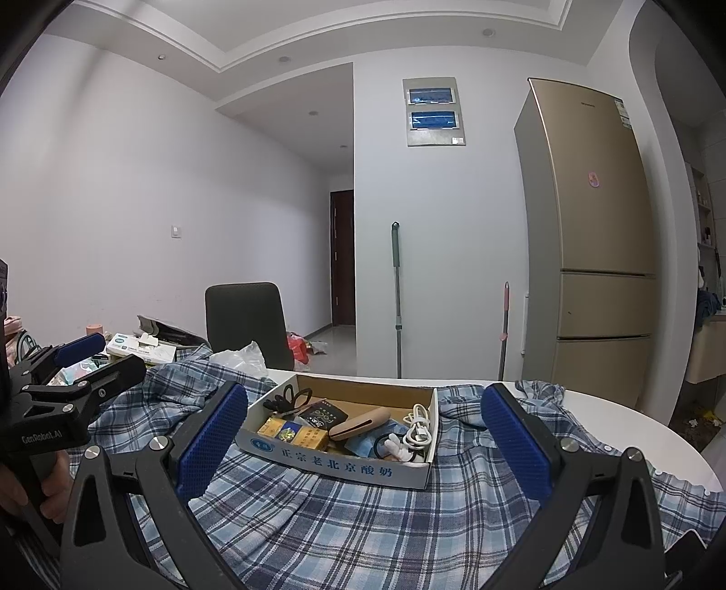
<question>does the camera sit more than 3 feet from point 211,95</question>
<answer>Yes</answer>
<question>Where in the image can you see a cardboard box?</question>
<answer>345,463</answer>
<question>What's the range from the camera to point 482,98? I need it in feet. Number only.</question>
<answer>3.9</answer>
